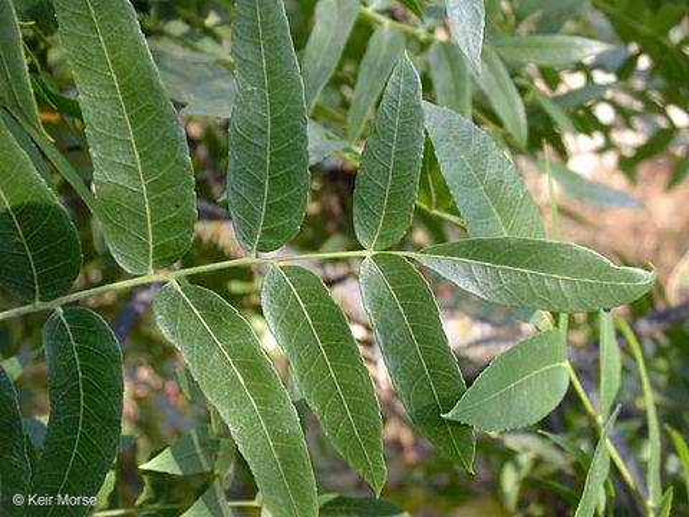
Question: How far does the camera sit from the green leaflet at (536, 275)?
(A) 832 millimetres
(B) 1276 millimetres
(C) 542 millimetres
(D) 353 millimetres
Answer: D

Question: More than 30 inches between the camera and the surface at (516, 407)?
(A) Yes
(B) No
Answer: B

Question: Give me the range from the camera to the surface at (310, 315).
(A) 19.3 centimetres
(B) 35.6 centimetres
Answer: B

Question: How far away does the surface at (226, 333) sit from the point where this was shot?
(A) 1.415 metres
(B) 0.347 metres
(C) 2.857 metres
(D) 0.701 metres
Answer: B

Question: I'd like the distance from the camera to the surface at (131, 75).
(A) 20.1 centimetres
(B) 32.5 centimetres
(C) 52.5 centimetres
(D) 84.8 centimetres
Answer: B

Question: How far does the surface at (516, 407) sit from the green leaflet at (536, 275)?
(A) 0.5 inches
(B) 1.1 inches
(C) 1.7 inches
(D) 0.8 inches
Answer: C

